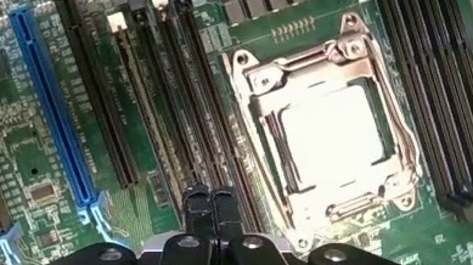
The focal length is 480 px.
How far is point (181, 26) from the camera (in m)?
0.219
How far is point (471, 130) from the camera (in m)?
0.234
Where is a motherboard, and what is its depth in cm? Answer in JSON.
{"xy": [15, 88], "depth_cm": 21.6}
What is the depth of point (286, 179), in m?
0.225
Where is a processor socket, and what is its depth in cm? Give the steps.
Location: (325, 119)
Edge pixels: (302, 51), (357, 213)
Span in the image = sqrt((357 - 302)^2 + (213 - 51)^2) = 171 px
True span ≈ 8.2 cm
Depth = focal length * true span / span in the image = 480 * 8.2 / 171 = 23.0 cm
